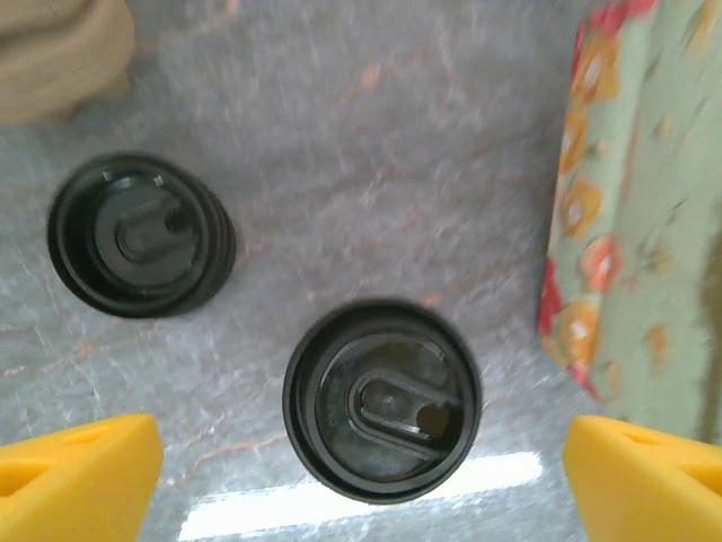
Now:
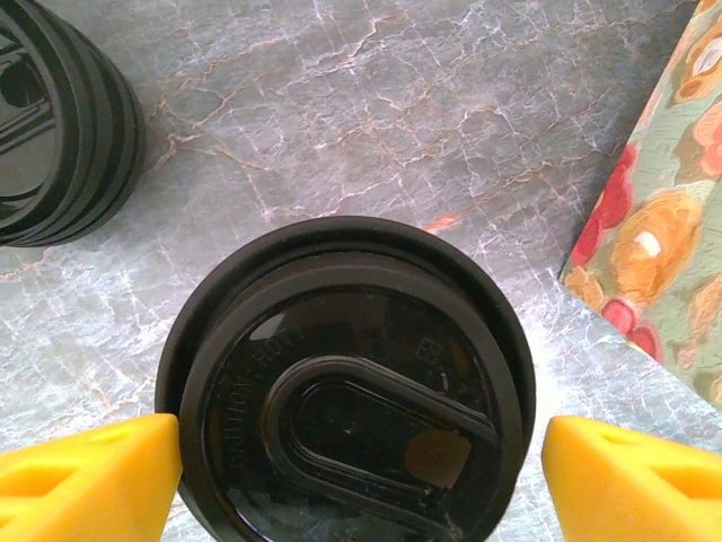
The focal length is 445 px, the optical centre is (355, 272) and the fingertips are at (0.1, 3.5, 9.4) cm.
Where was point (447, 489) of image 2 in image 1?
[439, 437]
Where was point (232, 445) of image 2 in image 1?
[331, 413]
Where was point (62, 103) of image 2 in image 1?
[209, 234]
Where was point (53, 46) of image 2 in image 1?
[207, 203]
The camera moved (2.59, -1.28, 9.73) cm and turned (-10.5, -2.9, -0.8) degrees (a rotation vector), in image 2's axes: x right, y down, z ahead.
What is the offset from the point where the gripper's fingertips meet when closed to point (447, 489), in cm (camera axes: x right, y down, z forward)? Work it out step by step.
In image 1: (439, 437)
Lens distortion: small
Without the rotation = (439, 437) rotated by (10.5, 2.9, 0.8) degrees = (456, 352)
Disparity in y = 352 - 489 = -137 px
Pixels from centre = 352 - 272 = 80 px
Depth = (focal length · move down - pixels from centre · move ahead) / disparity = (445 · (-1.28) - 80 · 9.73) / (-137) = (-569.6 - 778.4) / (-137) = -1348 / (-137) = 9.8 cm
Right of the camera = (x - centre x) · depth / focal length = (447 - 355) · 9.8 / 445 = 2.0 cm
Down from the camera = (y - centre y) · depth / focal length = (489 - 272) · 9.8 / 445 = 4.8 cm
Offset = (right, down, depth) - fingertips = (2.0, 4.8, 9.8) - (0.1, 3.5, 9.4) = (1.9, 1.3, 0.4) cm
Between the fingers? maybe
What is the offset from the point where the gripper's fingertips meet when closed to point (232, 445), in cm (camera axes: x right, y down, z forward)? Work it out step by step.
In image 1: (331, 413)
Lens distortion: small
Without the rotation = (331, 413) rotated by (10.5, 2.9, 0.8) degrees = (353, 327)
Disparity in x = 353 - 232 = 121 px
Pixels from centre = 353 - 355 = -2 px
Depth = (focal length · move right - pixels from centre · move ahead) / disparity = (445 · 2.59 - (-2) · 9.73) / 121 = (1152.55 - (-19.46)) / 121 = 1172.01 / 121 = 9.7 cm
Right of the camera = (x - centre x) · depth / focal length = (232 - 355) · 9.7 / 445 = -2.7 cm
Down from the camera = (y - centre y) · depth / focal length = (445 - 272) · 9.7 / 445 = 3.8 cm
Offset = (right, down, depth) - fingertips = (-2.7, 3.8, 9.7) - (0.1, 3.5, 9.4) = (-2.8, 0.3, 0.3) cm
Between the fingers? maybe
